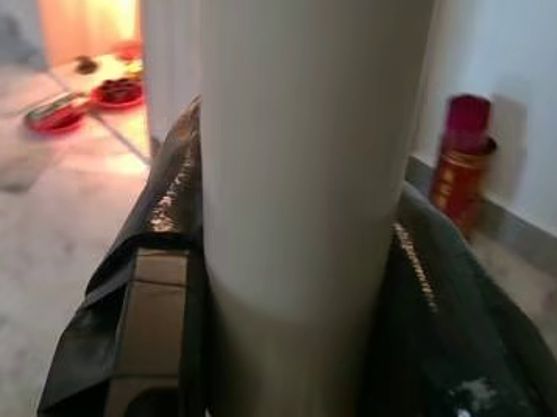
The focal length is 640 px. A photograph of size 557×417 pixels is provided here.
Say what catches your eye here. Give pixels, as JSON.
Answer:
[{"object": "broom", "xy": [315, 94]}]

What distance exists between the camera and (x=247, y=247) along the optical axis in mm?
64

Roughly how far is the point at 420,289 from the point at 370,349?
0.013 meters

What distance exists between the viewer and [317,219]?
0.200 feet

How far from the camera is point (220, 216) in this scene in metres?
0.064

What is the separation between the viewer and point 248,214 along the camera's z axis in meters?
0.062

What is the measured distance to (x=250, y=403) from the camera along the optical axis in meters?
0.077

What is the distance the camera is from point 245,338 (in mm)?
72

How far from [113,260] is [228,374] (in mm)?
19

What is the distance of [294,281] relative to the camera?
6.6 cm

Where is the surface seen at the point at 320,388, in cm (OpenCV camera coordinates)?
(0.5, 2.1, 7.6)

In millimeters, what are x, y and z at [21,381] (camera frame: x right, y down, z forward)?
(-401, 269, 975)

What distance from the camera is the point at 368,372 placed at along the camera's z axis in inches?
3.15
